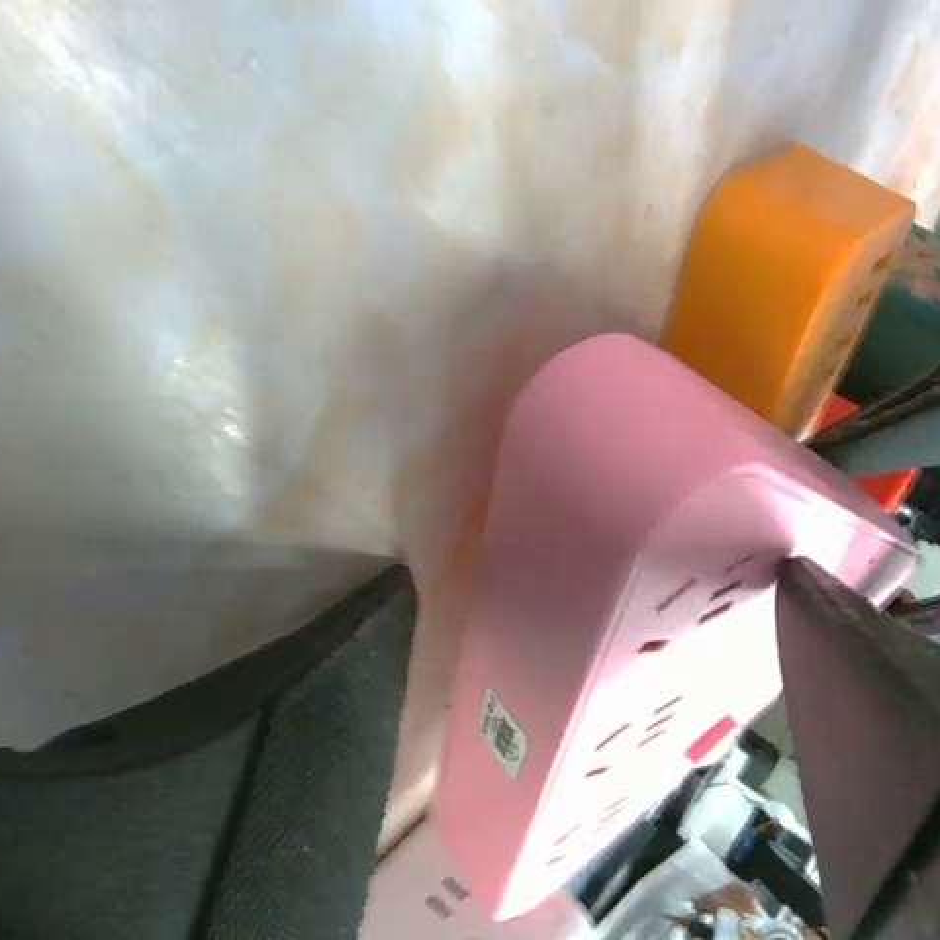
### Tell me how much farther the gripper must advance to line up with the orange charger block at pixel (803, 226). Give it in centimetres.
about 5.9 cm

### Say whether the arm needs to shift left or right to align with the orange charger block at pixel (803, 226).
right

